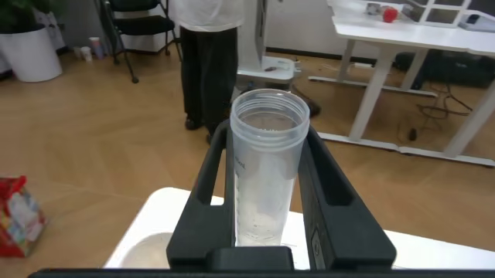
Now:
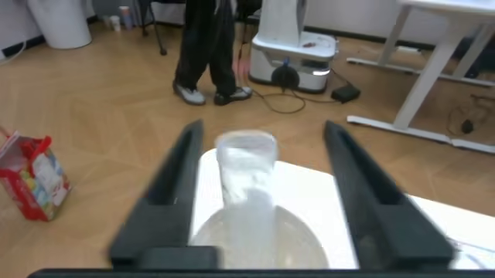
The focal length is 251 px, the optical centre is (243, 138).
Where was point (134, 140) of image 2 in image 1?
[108, 169]
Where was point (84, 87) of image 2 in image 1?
[57, 120]
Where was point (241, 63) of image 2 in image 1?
hidden
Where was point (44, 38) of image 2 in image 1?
[13, 73]
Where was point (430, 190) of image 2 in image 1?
[381, 195]
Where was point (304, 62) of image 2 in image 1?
[267, 85]
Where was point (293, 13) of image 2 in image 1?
[253, 42]
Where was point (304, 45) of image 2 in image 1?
[265, 70]
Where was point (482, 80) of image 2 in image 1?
[425, 91]
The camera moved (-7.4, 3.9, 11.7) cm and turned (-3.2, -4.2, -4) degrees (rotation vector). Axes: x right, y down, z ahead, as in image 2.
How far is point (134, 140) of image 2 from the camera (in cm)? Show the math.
In image 1: (108, 169)
Lens distortion: small
Without the rotation = (108, 169) rotated by (3.2, 4.2, 4) degrees = (130, 146)
Disparity in y = 146 - 140 = 6 px, too small to triangulate
Depth by eye ~ 135.3 cm
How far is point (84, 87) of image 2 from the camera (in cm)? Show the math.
In image 1: (57, 120)
Lens distortion: small
Without the rotation = (57, 120) rotated by (3.2, 4.2, 4) degrees = (85, 95)
Disparity in y = 95 - 87 = 8 px, too small to triangulate
Depth by eye ~ 171.6 cm
